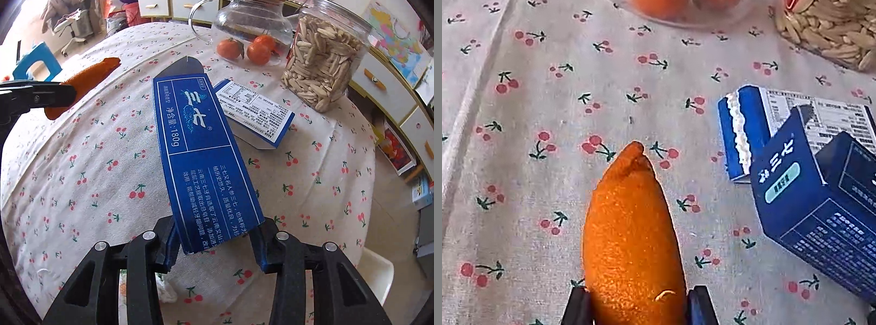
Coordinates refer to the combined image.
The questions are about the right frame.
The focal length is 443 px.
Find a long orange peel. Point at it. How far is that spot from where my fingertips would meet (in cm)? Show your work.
Where the fingertips would meet: at (638, 308), depth: about 13.1 cm
Long orange peel: at (631, 251), depth: about 11.5 cm
Ahead = object depth - fingertip depth = 11.5 - 13.1 = -1.6 cm
Right of the fingertips: about -0.2 cm
Down from the fingertips: about -2.0 cm
Straight-line distance = sqrt(ahead^2 + right^2 + down^2) = sqrt((-1.6)^2 + (-0.2)^2 + (-2.0)^2) = 2.6 cm
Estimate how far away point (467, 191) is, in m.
0.203
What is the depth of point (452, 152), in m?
0.210
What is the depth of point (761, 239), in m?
0.222
